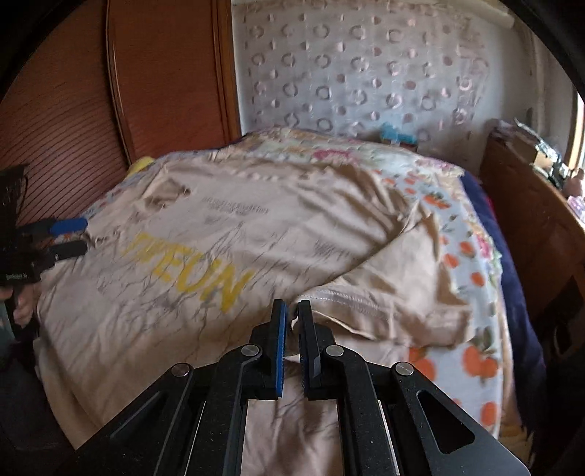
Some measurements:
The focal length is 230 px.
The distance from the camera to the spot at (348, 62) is 137 cm.
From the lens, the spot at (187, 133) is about 97 cm away.
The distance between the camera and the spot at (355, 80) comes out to 147 cm.
